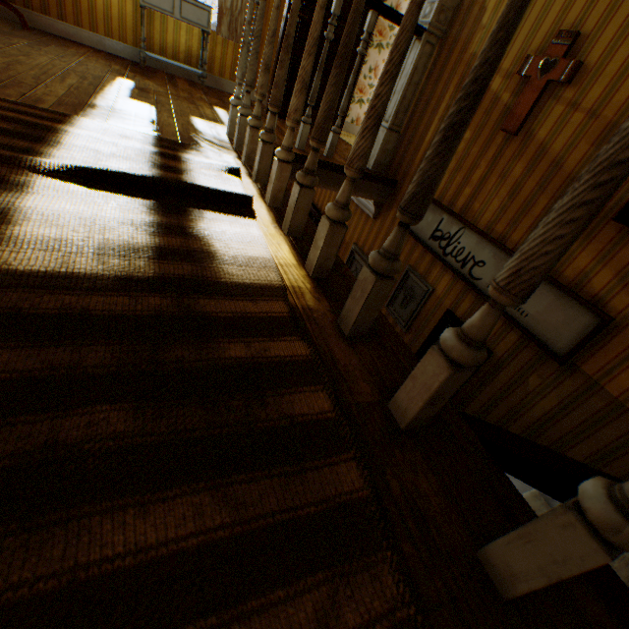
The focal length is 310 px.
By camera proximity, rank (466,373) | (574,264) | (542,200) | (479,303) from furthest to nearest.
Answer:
(479,303) → (542,200) → (574,264) → (466,373)

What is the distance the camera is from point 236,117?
8.38ft

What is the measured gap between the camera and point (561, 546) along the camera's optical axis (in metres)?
0.49

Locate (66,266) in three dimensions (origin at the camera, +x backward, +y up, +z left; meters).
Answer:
(-0.83, 0.13, 0.66)

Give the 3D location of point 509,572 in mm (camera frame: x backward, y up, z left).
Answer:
(-558, -457, -346)

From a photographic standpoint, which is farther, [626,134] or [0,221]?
[0,221]

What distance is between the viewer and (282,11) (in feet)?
14.9

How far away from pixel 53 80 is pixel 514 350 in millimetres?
4003

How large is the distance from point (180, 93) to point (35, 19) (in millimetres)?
2181

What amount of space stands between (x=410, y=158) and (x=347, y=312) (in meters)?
3.09

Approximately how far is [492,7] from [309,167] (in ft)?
9.09

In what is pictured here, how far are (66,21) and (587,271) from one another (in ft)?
20.3

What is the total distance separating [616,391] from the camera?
6.24 feet

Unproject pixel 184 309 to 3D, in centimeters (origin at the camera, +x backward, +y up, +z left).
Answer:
(-85, 1, 35)

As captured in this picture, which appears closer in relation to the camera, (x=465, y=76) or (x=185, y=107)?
(x=465, y=76)

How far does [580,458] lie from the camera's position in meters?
2.06

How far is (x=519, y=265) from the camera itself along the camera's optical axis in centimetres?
55

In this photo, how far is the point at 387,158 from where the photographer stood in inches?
141

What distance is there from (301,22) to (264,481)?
16.7 feet

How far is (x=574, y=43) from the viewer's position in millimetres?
2109

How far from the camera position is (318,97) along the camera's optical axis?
454 cm

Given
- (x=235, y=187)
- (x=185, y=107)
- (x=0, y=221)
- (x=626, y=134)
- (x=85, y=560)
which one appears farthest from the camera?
(x=185, y=107)

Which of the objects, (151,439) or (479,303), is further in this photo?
(479,303)
